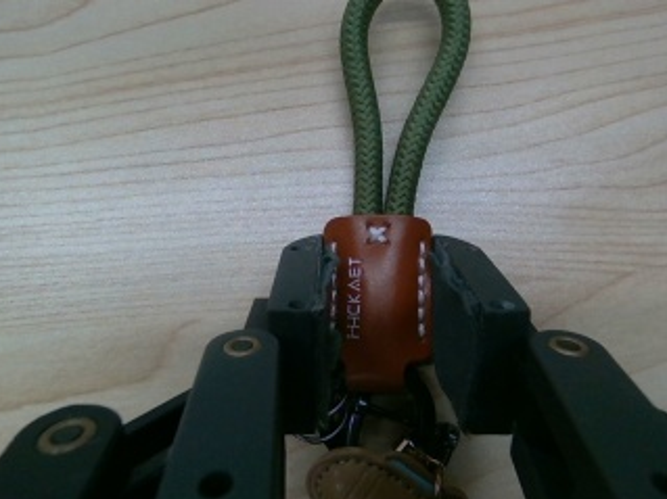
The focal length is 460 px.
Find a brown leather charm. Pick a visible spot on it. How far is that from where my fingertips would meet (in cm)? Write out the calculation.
Where the fingertips would meet: pixel (377, 276), depth ≈ 11.2 cm
Brown leather charm: pixel (381, 284), depth ≈ 8.6 cm
Forward = object depth − fingertip depth = 8.6 − 11.2 = -2.6 cm
Right of the fingertips ≈ -0.1 cm
Down from the fingertips ≈ 0.0 cm
Straight-line distance = √(forward² + right² + down²) = √((-2.6)² + (-0.1)² + 0.0²) = 2.6 cm
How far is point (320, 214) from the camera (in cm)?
11.5
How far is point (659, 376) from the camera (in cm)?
10.9
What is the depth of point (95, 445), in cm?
5.4
